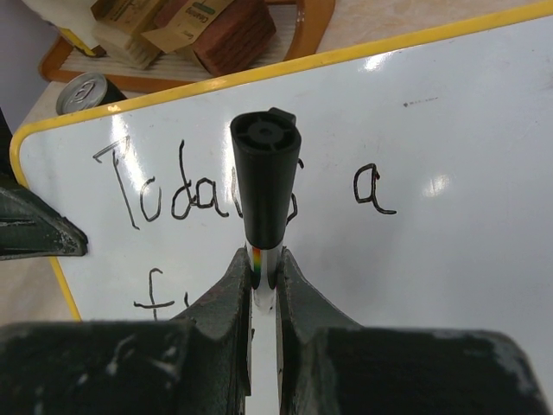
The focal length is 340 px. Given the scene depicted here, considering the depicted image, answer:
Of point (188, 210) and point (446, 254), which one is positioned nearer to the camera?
point (446, 254)

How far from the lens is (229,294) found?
3.77 inches

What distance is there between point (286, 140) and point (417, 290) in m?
0.15

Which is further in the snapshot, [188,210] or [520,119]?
[188,210]

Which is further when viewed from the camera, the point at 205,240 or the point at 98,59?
the point at 98,59

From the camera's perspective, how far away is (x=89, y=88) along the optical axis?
0.988ft

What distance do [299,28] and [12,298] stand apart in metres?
0.49

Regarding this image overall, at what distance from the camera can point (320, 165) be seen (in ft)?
0.57

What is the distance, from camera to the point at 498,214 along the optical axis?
15.9 centimetres

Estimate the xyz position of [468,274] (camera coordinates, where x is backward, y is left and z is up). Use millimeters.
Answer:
(-171, -98, -33)

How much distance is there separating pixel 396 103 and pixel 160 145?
12.6cm

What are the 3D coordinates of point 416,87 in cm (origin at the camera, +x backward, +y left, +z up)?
(-15.2, -6.3, 5.5)

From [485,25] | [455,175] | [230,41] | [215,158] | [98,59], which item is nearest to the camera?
[485,25]

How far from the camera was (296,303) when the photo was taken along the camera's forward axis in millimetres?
88

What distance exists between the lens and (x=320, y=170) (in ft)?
0.57

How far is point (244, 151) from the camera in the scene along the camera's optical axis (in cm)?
6.4

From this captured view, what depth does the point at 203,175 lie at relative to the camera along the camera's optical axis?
0.19 meters

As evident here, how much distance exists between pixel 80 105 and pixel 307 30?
0.865ft

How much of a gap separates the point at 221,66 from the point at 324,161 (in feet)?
0.97

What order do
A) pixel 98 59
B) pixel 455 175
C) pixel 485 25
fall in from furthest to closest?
pixel 98 59 > pixel 455 175 > pixel 485 25

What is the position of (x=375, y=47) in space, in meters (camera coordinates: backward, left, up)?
(-0.151, -0.044, 0.073)

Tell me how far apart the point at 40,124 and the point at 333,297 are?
0.20 m

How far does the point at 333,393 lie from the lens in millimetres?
35
